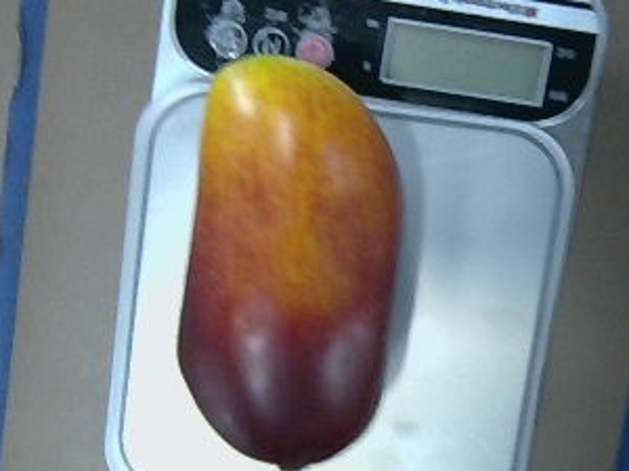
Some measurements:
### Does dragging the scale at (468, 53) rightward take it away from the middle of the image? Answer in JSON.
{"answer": "yes"}

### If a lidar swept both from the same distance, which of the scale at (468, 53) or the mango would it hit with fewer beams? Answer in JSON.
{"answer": "the mango"}

